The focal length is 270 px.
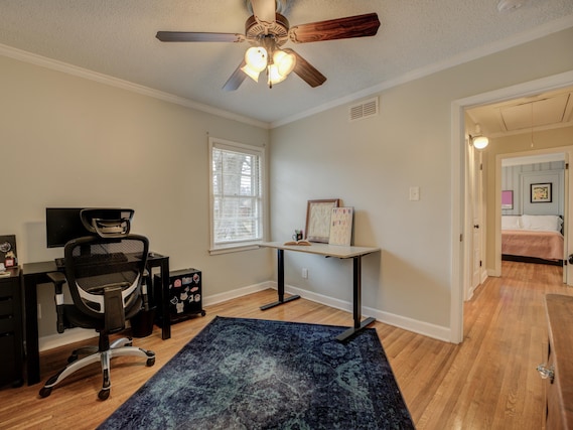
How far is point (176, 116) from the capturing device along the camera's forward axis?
3.15 metres

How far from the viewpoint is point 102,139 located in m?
2.61

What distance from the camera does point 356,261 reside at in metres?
2.68

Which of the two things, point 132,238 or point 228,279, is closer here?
point 132,238

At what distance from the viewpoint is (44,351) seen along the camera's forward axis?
7.49ft

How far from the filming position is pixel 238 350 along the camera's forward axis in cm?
233

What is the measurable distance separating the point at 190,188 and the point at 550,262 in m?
7.10

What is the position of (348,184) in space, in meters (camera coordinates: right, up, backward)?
(0.73, 0.36, -3.29)

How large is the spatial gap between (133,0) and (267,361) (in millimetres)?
2664

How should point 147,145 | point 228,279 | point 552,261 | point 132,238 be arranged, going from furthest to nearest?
point 552,261
point 228,279
point 147,145
point 132,238

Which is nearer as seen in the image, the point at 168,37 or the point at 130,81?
the point at 168,37

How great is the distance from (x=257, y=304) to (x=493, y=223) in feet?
14.1

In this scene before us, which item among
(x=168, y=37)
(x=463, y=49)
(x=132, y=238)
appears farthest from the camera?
(x=463, y=49)

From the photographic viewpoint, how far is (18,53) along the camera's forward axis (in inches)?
84.6

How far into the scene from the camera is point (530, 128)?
14.7 feet

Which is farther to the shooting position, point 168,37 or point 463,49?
point 463,49

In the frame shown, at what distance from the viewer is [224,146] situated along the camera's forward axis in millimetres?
3620

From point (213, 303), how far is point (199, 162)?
1.79 meters

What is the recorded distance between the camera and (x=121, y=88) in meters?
2.72

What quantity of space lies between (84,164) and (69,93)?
65 cm

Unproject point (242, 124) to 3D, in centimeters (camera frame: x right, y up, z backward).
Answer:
(-63, 127, -383)

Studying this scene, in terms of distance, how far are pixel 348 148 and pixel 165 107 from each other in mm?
2157

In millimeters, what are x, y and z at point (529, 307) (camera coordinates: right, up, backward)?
(2888, -1106, -3427)
